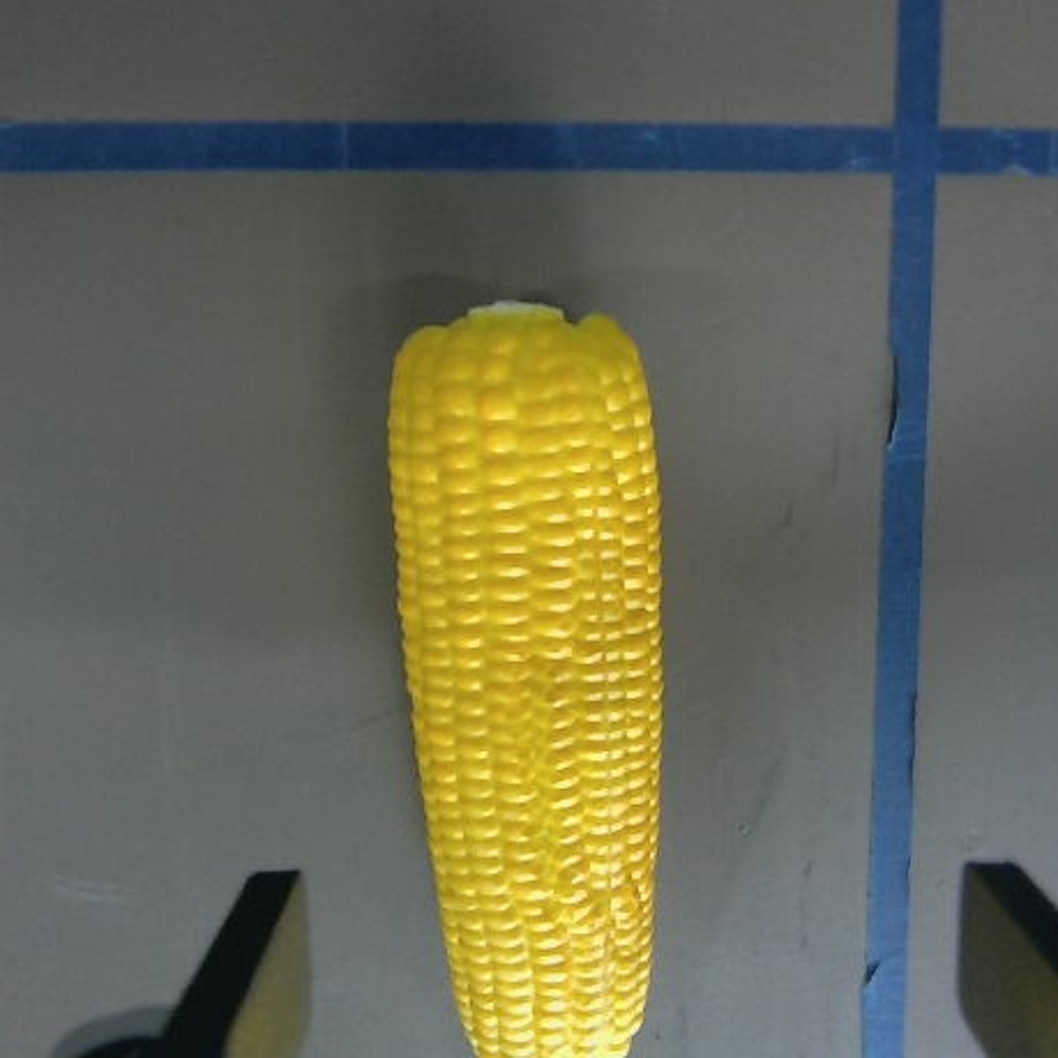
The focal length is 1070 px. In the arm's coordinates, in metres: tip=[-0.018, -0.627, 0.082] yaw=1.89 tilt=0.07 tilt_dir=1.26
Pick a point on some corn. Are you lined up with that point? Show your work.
Corn: pixel (522, 418)
Where the gripper would land: (597, 790)
Offset right in the picture ≈ -0.013 m
Offset up in the picture ≈ 0.069 m
Picture right, in the arm's axes = (cos(yaw), sin(yaw)) = (cos(1.89), sin(1.89)) = (-0.314, 0.949)
Picture up, in the arm's axes = (-sin(yaw), cos(yaw)) = (-0.949, -0.314)
Move = offset right × picture right + offset up × picture up = -0.013 × (-0.314, 0.949) + 0.069 × (-0.949, -0.314) = (-0.061, -0.034) m
Goal = tip + move = (-0.018, -0.627) + (-0.061, -0.034) = (-0.079, -0.661) m
Length of the move = √((-0.061)² + (-0.034)²) = 0.070 m
Lined up (within 0.02 m)? 0.070 ≥ 0.02, so no
